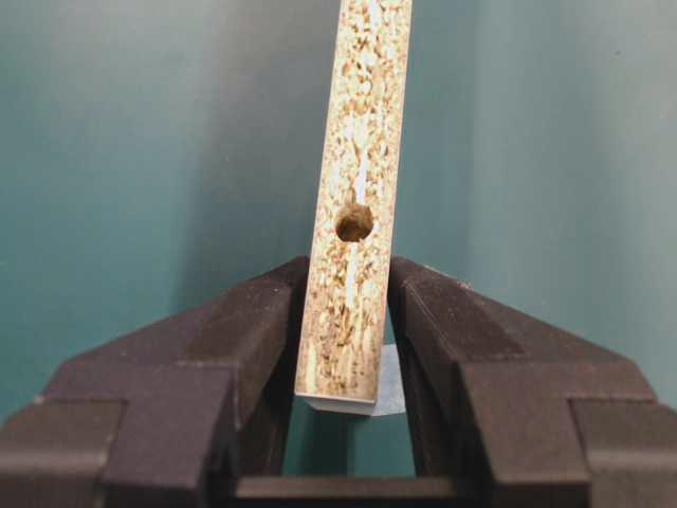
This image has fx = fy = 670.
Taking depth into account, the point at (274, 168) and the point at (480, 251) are 5.9 cm apart.
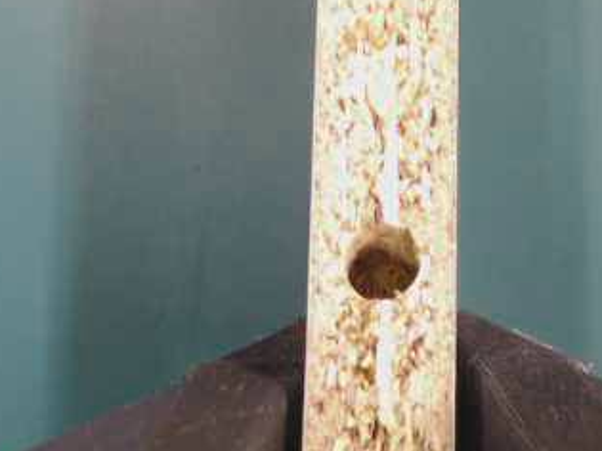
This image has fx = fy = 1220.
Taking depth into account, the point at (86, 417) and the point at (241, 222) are 3.5 cm apart.
